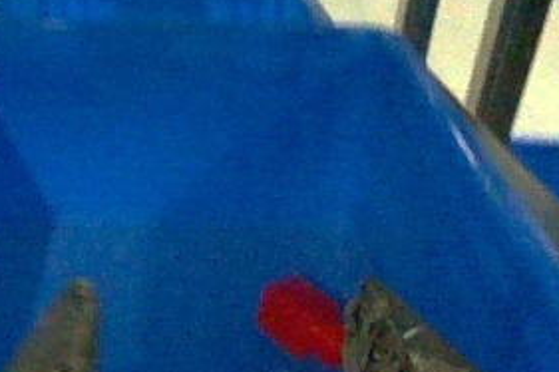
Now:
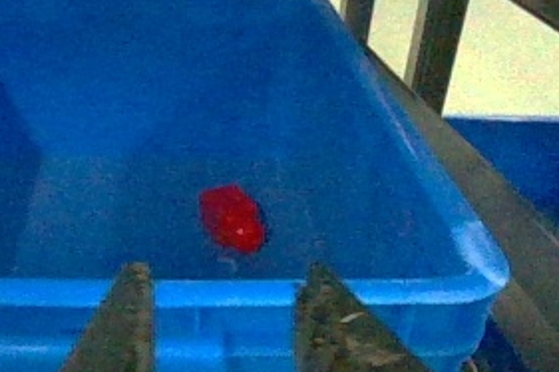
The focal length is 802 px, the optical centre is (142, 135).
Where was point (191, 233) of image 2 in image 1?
[237, 332]
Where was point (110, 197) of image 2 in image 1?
[136, 277]
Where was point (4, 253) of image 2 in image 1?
[6, 358]
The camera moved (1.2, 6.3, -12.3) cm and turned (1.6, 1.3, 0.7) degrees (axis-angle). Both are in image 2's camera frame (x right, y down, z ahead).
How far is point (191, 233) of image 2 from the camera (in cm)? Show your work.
Same point in image 1: (237, 332)
Lens distortion: small
With the camera's turn undone = (237, 332) rotated by (-1.6, -1.3, -0.7) degrees = (222, 354)
Shift in y = 354 − 233 = 121 px
Pixels from centre = 354 − 135 = 219 px
Depth = (focal length × move down − pixels from centre × move ahead) ÷ shift = (802 × 6.3 − 219 × (-12.3)) ÷ 121 = (5052.6 − (-2693.7)) ÷ 121 = 7746.3 ÷ 121 = 64.0 cm
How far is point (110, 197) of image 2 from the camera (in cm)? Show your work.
Same point in image 1: (136, 277)
Lens distortion: small
With the camera's turn undone = (136, 277) rotated by (-1.6, -1.3, -0.7) degrees = (120, 300)
Shift in y = 300 − 197 = 103 px
Pixels from centre = 300 − 135 = 165 px
Depth = (focal length × move down − pixels from centre × move ahead) ÷ shift = (802 × 6.3 − 165 × (-12.3)) ÷ 103 = (5052.6 − (-2029.5)) ÷ 103 = 7082.1 ÷ 103 = 68.8 cm
